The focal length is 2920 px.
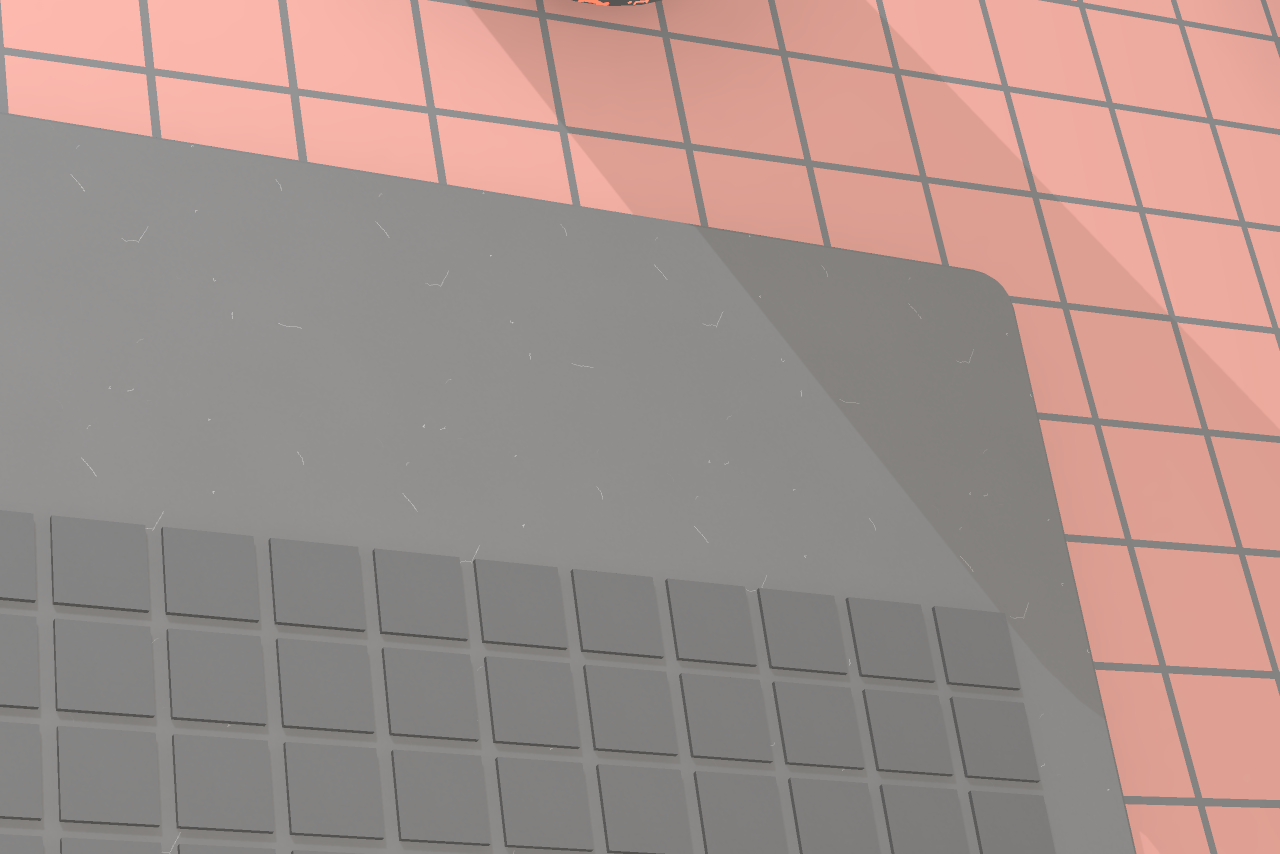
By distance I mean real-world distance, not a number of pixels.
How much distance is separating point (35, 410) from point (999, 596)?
0.19 meters

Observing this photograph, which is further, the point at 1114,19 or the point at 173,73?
the point at 1114,19

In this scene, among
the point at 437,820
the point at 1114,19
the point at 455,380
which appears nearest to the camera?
the point at 437,820

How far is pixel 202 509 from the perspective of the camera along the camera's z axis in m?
0.49

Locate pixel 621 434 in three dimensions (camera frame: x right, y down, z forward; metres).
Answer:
(-0.003, 0.001, 0.543)

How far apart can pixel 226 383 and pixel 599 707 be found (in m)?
0.09

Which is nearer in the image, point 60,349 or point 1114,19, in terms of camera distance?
point 60,349

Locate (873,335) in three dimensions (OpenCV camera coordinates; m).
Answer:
(0.047, -0.018, 0.585)

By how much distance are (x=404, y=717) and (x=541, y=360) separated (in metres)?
0.08

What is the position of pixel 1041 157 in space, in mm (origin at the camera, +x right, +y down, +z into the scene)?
(90, -60, 652)

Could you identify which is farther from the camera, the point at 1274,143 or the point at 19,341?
the point at 1274,143

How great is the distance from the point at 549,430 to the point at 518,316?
25mm

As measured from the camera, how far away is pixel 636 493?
1.765ft

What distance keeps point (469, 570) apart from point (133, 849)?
0.09m

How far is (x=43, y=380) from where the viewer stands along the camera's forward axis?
1.622 ft

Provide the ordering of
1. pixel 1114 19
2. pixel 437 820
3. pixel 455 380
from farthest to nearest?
pixel 1114 19 > pixel 455 380 > pixel 437 820

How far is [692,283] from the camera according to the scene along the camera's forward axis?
0.57 metres

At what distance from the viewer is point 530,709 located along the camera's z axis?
50.3cm

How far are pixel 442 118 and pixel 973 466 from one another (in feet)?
0.41

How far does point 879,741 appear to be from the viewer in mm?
532

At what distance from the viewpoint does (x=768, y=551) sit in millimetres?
545

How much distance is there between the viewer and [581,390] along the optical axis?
1.787 feet

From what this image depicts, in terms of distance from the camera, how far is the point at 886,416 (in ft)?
1.89
